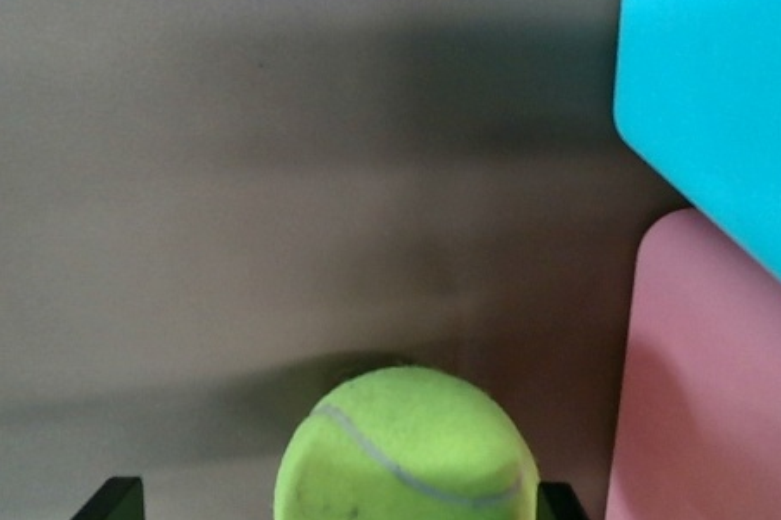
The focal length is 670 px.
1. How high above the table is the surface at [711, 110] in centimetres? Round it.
~5 cm.
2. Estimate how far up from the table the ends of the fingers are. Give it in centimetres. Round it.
~3 cm.
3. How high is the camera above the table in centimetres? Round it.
~15 cm.
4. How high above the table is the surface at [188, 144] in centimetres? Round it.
~0 cm.
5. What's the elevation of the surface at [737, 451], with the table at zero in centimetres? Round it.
~6 cm.
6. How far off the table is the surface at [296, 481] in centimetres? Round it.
~3 cm.
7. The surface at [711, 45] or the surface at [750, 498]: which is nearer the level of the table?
The surface at [711, 45].
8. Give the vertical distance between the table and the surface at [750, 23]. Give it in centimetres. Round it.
~5 cm.
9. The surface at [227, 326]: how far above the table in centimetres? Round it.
~0 cm.
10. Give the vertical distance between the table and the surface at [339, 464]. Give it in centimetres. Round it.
~4 cm.
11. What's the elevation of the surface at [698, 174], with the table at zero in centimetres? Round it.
~4 cm.
